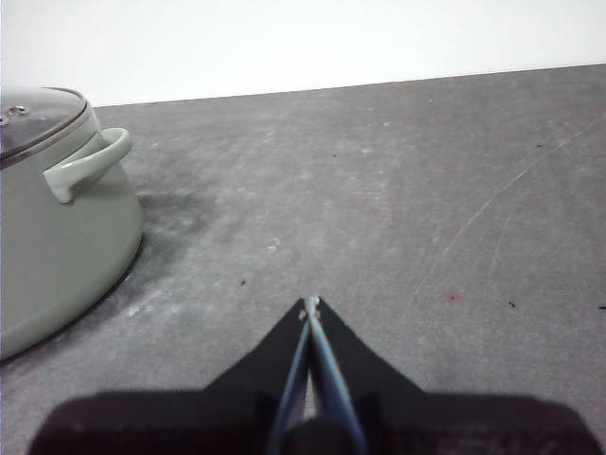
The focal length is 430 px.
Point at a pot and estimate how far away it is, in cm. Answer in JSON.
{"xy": [57, 246], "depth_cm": 28.7}
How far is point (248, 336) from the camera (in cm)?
29.3
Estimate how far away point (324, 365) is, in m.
0.098
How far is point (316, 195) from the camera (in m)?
0.441
